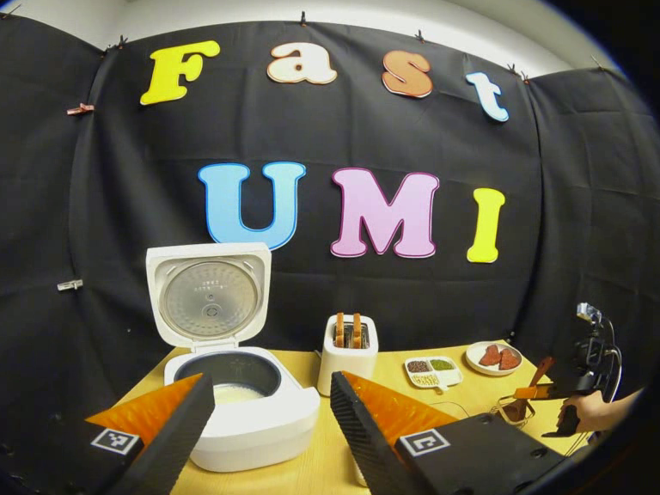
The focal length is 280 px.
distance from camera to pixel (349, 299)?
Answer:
860 mm
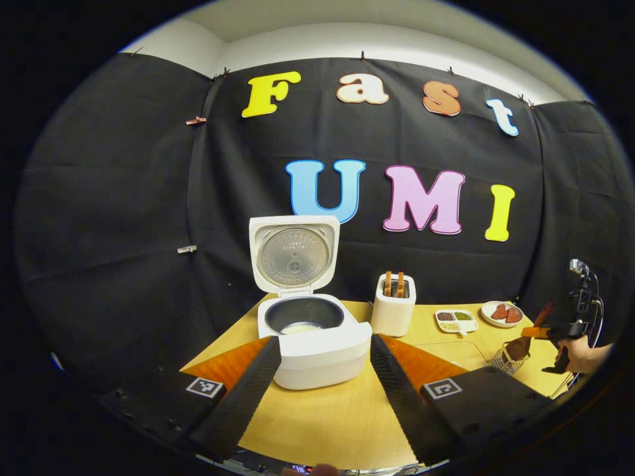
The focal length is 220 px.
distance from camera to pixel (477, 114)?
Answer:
621 mm
